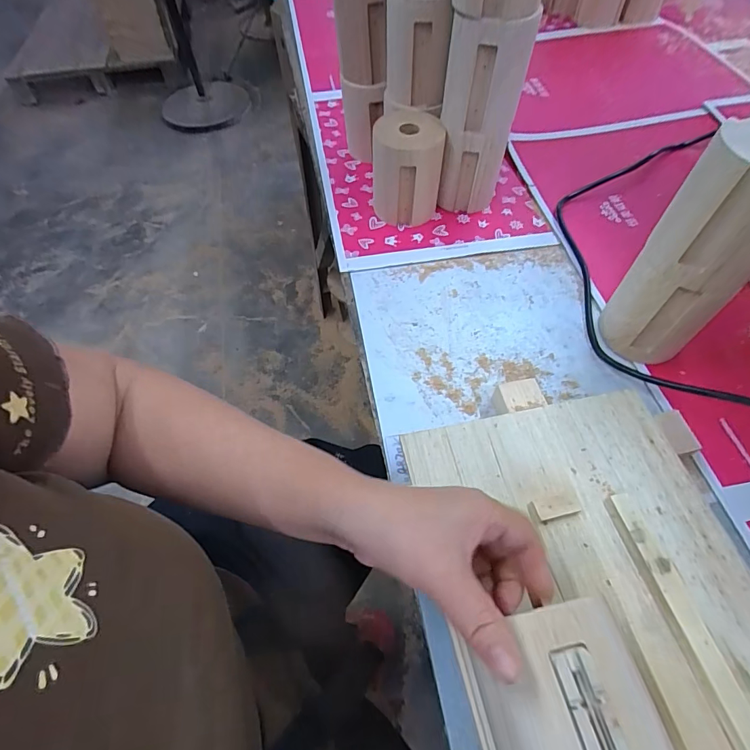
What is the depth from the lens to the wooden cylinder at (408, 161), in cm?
51.1
